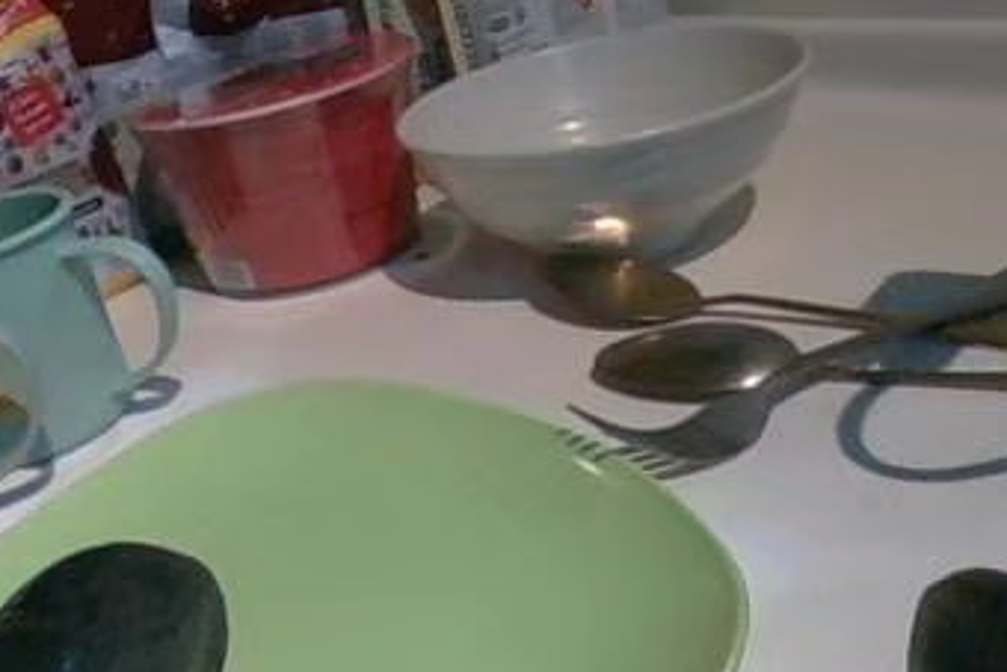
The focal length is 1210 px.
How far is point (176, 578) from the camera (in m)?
0.094
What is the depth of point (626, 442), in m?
0.358
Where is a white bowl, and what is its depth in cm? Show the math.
Location: (667, 152)
Edges: (439, 187), (789, 112)
Span in pixels = sqrt((789 - 439)^2 + (187 - 112)^2) = 358 px
Physical span: about 12.7 cm
Distance from the camera = focal length * physical span / span in pixels = 1210 * 12.7 / 358 = 42.9 cm
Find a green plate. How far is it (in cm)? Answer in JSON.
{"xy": [490, 629], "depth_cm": 29.8}
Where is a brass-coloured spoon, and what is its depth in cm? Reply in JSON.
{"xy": [700, 359], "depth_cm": 38.1}
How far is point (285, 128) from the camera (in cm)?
47.4
